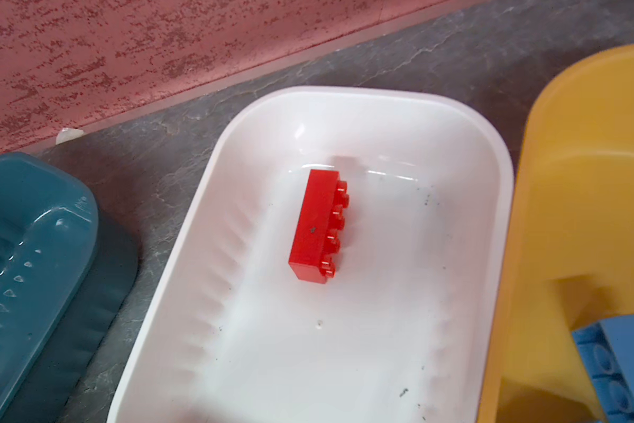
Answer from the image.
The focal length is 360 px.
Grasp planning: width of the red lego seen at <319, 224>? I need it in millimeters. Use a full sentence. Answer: The true width of the red lego seen at <319, 224> is 27 millimeters.
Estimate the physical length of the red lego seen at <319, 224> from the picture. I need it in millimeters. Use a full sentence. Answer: From one end to the other, the red lego seen at <319, 224> is roughly 68 millimeters.
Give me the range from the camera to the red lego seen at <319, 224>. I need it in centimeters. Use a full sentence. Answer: From the lens, the red lego seen at <319, 224> is about 22.2 centimeters away.
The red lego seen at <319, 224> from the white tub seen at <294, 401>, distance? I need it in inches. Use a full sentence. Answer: The white tub seen at <294, 401> lies at a distance from the red lego seen at <319, 224> of about 4.1 inches.
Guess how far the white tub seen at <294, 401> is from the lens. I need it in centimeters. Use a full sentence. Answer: In this image, the depth of the white tub seen at <294, 401> is roughly 22.2 centimeters.
